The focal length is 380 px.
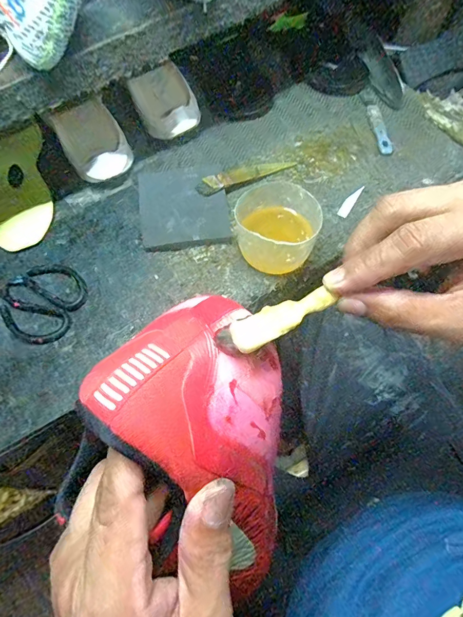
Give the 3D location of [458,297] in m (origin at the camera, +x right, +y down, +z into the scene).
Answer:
(0.115, -0.006, 0.190)

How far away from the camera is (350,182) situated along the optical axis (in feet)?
1.722

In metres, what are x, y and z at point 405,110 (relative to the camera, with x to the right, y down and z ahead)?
(0.268, -0.305, 0.579)

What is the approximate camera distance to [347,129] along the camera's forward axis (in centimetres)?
55.5

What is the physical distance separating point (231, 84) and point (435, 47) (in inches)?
12.34

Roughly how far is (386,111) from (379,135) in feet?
0.222

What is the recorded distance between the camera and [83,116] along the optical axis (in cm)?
51.9

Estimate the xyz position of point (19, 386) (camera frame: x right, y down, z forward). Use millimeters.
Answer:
(-252, 92, 447)

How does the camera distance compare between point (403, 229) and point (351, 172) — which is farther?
point (351, 172)

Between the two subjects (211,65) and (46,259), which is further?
(211,65)

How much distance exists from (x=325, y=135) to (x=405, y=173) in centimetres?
12.6

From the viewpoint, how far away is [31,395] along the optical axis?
443 millimetres

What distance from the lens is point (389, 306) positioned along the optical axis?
0.196m

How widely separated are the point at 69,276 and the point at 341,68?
0.525m

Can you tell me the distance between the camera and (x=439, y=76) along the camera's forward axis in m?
0.604

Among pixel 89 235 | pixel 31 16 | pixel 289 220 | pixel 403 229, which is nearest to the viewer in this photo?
pixel 403 229

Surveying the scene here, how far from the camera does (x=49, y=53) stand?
338 millimetres

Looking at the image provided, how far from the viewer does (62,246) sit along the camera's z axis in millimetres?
515

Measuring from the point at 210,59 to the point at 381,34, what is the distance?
0.264 meters

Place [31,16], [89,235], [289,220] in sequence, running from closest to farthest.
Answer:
[31,16] → [289,220] → [89,235]

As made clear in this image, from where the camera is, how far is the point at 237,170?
51.4cm

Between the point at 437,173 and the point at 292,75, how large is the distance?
0.275 m
